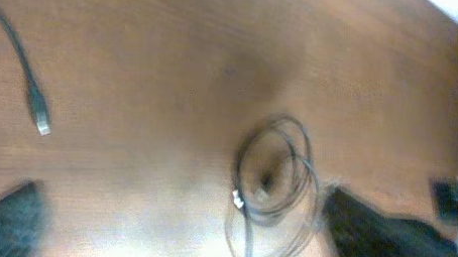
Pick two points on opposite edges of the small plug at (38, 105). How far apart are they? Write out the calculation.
Physical size: about 4.3 cm
Edge pixels: (32, 85), (47, 134)
Size in the image = sqrt((47 - 32)^2 + (134 - 85)^2) = 51 px
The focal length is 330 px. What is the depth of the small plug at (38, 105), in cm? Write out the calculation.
Depth = focal length * physical size / size in the image = 330 * 4.3 / 51 = 27.8 cm
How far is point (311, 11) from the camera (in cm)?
47.7
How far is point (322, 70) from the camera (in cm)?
48.7
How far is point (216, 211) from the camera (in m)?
0.38
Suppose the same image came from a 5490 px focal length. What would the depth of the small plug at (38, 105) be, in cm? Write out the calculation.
Depth = focal length * physical size / size in the image = 5490 * 4.3 / 51 = 462.9 cm
